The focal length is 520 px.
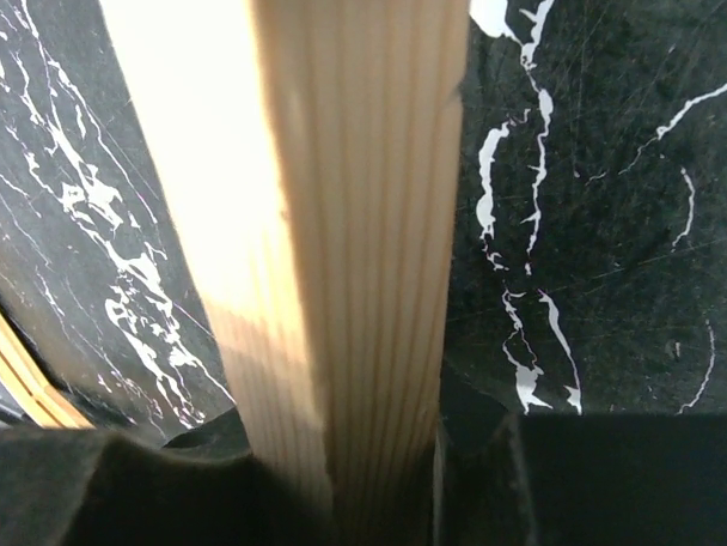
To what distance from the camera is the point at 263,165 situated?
0.155 ft

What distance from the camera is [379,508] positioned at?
0.079 m

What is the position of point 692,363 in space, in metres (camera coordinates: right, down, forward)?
(0.072, 0.020, 0.108)

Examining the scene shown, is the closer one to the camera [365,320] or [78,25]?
[365,320]

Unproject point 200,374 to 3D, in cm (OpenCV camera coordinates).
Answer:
(-7.5, 4.7, 24.4)

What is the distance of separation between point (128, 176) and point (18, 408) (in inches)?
17.66

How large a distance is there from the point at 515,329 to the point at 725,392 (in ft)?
0.157

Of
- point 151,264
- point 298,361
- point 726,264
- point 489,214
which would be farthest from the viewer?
point 151,264

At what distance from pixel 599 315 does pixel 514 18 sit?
6.5 cm

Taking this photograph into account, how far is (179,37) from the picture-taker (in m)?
0.045

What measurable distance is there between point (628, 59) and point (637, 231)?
33 mm

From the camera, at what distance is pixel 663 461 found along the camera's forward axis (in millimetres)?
30

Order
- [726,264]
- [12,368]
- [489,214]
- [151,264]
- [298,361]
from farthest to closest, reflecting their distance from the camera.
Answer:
[12,368] > [151,264] > [489,214] > [726,264] > [298,361]

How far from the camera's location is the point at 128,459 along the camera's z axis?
4.2 cm

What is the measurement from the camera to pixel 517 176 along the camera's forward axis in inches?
4.12

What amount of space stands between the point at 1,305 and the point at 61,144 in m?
0.203

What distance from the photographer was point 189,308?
0.212 m

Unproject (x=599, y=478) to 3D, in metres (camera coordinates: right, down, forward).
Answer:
(0.015, 0.013, 0.031)

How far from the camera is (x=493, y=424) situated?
0.079 metres

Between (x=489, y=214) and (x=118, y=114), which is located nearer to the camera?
(x=489, y=214)

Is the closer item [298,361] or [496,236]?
[298,361]

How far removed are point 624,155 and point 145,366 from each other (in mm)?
252

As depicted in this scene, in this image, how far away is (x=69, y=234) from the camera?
227mm
